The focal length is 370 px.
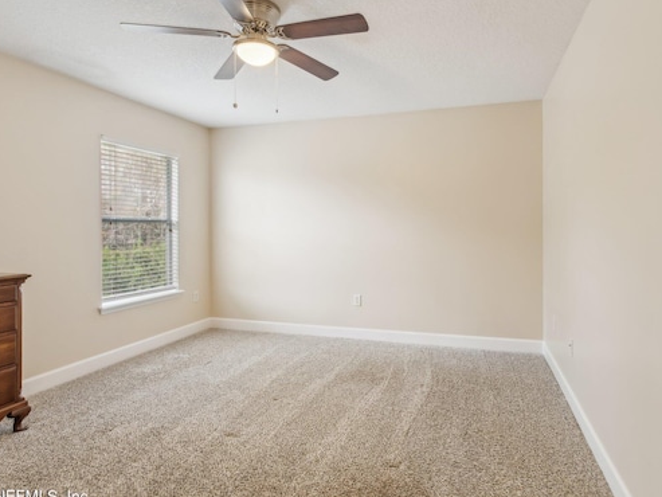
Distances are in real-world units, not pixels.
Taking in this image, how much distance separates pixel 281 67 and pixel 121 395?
2647mm

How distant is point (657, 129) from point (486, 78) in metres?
1.95

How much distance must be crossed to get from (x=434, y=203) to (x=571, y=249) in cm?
158

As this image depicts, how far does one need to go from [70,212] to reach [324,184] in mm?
2246

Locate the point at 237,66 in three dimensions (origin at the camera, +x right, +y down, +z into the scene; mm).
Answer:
(-570, -1133, 2358)

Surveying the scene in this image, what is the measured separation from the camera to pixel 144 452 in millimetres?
2153

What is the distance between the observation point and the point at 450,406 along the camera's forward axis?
2486 millimetres

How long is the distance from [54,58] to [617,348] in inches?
152

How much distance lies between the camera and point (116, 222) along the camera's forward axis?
11.9ft

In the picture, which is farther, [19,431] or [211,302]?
[211,302]

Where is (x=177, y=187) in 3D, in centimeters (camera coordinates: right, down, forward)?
(-162, -67, 420)

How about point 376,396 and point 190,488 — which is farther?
point 376,396

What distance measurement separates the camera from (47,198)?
3.04 meters

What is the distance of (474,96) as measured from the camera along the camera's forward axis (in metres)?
3.25

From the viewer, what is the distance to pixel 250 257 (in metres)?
4.53

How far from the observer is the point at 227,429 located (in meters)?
2.35

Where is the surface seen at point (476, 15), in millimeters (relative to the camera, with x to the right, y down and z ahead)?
(818, -1309, 1981)

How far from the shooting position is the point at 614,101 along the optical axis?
1.52m

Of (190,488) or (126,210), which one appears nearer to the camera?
(190,488)

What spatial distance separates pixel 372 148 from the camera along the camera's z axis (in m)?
3.94

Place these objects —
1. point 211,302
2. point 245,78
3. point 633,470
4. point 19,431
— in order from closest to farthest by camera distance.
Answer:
point 633,470 < point 19,431 < point 245,78 < point 211,302

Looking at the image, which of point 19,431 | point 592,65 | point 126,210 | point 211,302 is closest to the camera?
point 592,65

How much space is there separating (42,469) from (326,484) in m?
1.43
